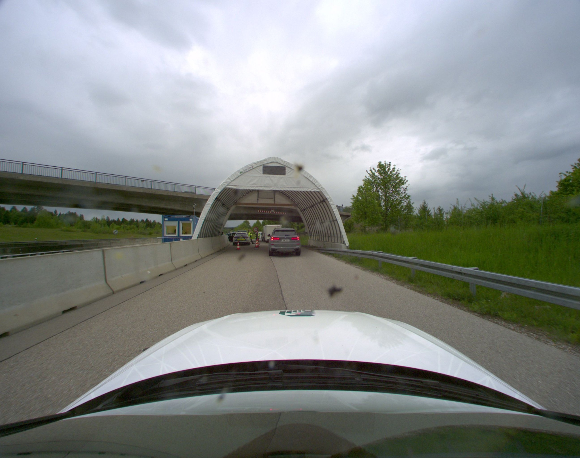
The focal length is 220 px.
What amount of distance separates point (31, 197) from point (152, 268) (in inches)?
1234

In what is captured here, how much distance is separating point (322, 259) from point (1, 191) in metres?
31.3

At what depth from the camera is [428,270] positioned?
18.8ft

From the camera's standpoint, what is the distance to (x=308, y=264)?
992 cm

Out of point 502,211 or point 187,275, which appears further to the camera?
point 502,211

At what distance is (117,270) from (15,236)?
7184 cm

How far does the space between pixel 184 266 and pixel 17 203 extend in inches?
1403

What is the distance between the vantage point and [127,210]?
113ft

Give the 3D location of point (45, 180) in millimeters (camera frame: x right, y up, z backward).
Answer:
(-23979, 4473, -20940)

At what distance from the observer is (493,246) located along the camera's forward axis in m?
6.88

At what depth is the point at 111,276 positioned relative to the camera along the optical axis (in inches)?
224

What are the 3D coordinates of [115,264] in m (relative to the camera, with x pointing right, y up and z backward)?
(-4.81, -0.98, -5.83)

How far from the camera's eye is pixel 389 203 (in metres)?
29.0

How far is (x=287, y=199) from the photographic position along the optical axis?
83.5ft

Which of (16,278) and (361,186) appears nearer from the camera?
(16,278)

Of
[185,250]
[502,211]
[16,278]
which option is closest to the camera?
[16,278]

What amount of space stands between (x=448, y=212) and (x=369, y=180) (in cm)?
1478

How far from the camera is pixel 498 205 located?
1336 centimetres

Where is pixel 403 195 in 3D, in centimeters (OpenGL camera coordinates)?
(1555, 454, -3086)

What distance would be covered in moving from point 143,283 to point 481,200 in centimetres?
1762

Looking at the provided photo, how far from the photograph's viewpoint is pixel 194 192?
29057 millimetres

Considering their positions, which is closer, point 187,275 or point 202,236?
point 187,275

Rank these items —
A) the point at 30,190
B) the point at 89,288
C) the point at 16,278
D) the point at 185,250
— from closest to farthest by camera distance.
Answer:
the point at 16,278, the point at 89,288, the point at 185,250, the point at 30,190
